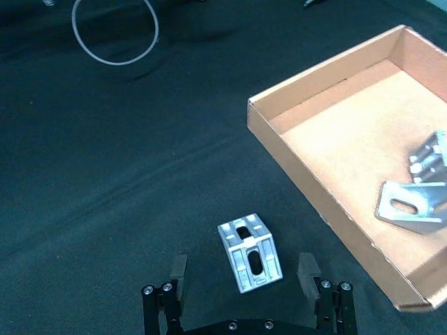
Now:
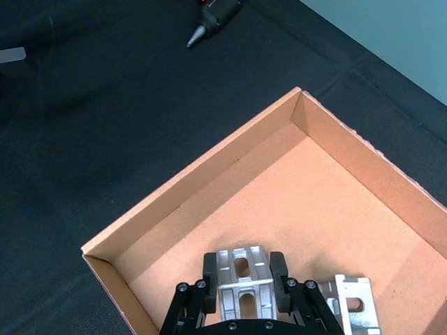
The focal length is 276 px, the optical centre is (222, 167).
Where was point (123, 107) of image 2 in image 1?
[256, 41]
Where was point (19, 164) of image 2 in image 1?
[183, 68]
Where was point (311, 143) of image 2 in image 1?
[404, 74]
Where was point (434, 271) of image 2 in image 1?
out of view
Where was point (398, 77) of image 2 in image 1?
out of view
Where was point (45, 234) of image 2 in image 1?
[205, 110]
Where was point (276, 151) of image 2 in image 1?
[376, 77]
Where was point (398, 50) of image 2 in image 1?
out of view
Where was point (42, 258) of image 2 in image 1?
[204, 123]
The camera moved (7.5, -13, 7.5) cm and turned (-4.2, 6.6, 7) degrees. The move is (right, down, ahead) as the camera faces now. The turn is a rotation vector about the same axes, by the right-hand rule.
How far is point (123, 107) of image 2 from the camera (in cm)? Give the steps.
In image 1: (256, 41)
Lens distortion: small
Without the rotation = (256, 41) rotated by (4.2, -6.6, -7) degrees = (207, 15)
Parallax in y = 15 - 107 = -92 px
Pixels from centre = 15 - 167 = -152 px
Depth = (focal length * move down - pixels from centre * move ahead) / parallax = (276 * (-13) - (-152) * 7.5) / (-92) = (-3588 - (-1140)) / (-92) = -2448 / (-92) = 26.6 cm
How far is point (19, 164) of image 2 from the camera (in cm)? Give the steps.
In image 1: (183, 68)
Lens distortion: small
Without the rotation = (183, 68) rotated by (4.2, -6.6, -7) degrees = (134, 49)
Parallax in x = 134 - 19 = 115 px
Pixels from centre = 134 - 222 = -88 px
Depth = (focal length * move right - pixels from centre * move ahead) / parallax = (276 * 7.5 - (-88) * 7.5) / 115 = (2070 - (-660)) / 115 = 2730 / 115 = 23.7 cm
